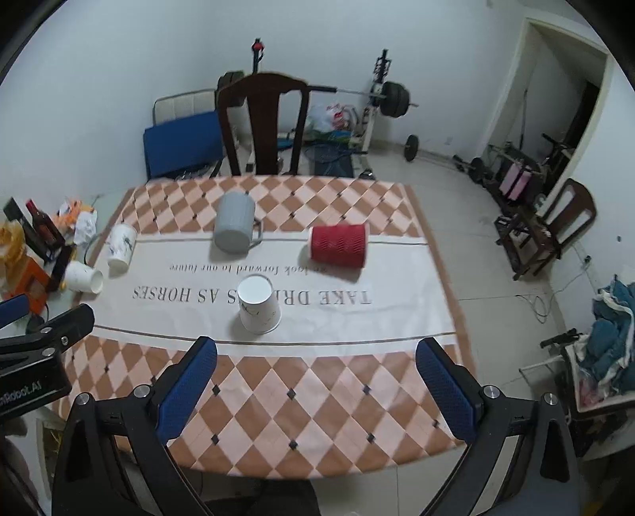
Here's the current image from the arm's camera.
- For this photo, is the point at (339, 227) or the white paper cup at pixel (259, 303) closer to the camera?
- Looking at the point at (339, 227) and the white paper cup at pixel (259, 303), what sits nearer the lens is the white paper cup at pixel (259, 303).
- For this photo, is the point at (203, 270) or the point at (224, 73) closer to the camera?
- Looking at the point at (203, 270) and the point at (224, 73), what sits nearer the lens is the point at (203, 270).
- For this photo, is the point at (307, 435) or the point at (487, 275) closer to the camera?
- Looking at the point at (307, 435) and the point at (487, 275), what sits nearer the lens is the point at (307, 435).
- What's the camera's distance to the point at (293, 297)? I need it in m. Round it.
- The range from the camera to the point at (293, 297) is 0.44 m.
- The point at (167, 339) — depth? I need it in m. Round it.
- Along the camera's viewing axis, the point at (167, 339) is 0.36 m out.
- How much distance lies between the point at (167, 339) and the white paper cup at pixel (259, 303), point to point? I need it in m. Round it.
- A string stretched from the point at (167, 339) to the white paper cup at pixel (259, 303) would measure 0.20 m.
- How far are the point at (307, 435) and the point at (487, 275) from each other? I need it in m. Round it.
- Measured in 3D, the distance from the point at (307, 435) to the point at (487, 275) is 1.74 m.
